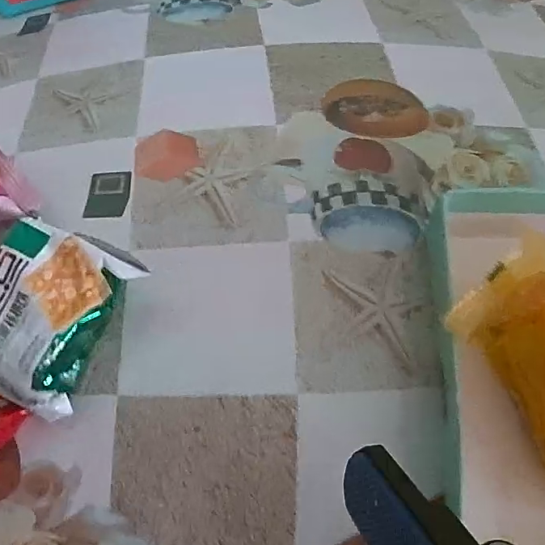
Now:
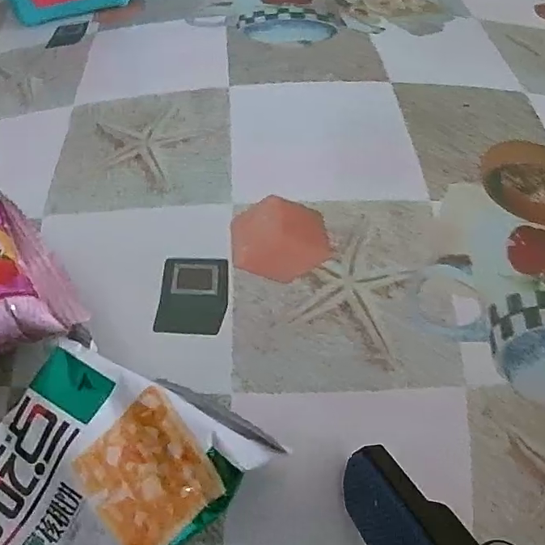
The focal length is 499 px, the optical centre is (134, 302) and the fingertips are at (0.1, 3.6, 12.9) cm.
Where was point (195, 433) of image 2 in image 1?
[93, 259]
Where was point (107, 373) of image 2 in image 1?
[46, 231]
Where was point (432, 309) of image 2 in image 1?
[267, 193]
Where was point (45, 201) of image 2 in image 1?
[17, 144]
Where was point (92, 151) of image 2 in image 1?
[49, 109]
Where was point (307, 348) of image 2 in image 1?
[179, 220]
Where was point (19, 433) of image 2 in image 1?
out of view
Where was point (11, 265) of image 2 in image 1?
out of view
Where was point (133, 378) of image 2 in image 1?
[60, 233]
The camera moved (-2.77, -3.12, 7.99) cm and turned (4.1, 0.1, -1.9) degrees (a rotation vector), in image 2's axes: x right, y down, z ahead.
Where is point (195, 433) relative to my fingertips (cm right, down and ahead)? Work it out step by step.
Same point in image 1: (93, 259)
Lens distortion: small
Corrected for the turn = (93, 259) rotated by (-4.1, -0.1, 1.9) degrees = (93, 293)
Disparity in y = 293 - 433 = -140 px
Pixels from centre = 293 - 302 = -9 px
Depth = (focal length * move down - pixels from centre * move ahead) / disparity = (499 * (-3.12) - (-9) * 7.99) / (-140) = (-1556.88 - (-71.91)) / (-140) = -1484.97 / (-140) = 10.6 cm
Right of the camera = (x - centre x) * depth / focal length = (195 - 134) * 10.6 / 499 = 1.3 cm
Down from the camera = (y - centre y) * depth / focal length = (433 - 302) * 10.6 / 499 = 2.8 cm
From the fingertips = (right, down, depth) - fingertips = (1.3, 2.8, 10.6) - (0.1, 3.6, 12.9) = (1.2, -0.8, -2.3) cm
If I closed now, would that point be between the fingertips? maybe
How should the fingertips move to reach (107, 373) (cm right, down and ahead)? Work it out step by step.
Same point in image 1: (46, 231)
Lens distortion: small
Corrected for the turn = (46, 231) rotated by (-4.1, -0.1, 1.9) degrees = (48, 264)
Disparity in y = 264 - 373 = -109 px
Pixels from centre = 264 - 302 = -38 px
Depth = (focal length * move down - pixels from centre * move ahead) / disparity = (499 * (-3.12) - (-38) * 7.99) / (-109) = (-1556.88 - (-303.62)) / (-109) = -1253.26 / (-109) = 11.5 cm
Right of the camera = (x - centre x) * depth / focal length = (107 - 134) * 11.5 / 499 = -0.6 cm
Down from the camera = (y - centre y) * depth / focal length = (373 - 302) * 11.5 / 499 = 1.6 cm
From the fingertips = (right, down, depth) - fingertips = (-0.6, 1.6, 11.5) - (0.1, 3.6, 12.9) = (-0.7, -2.0, -1.4) cm
If I closed now, would that point be between the fingertips? no
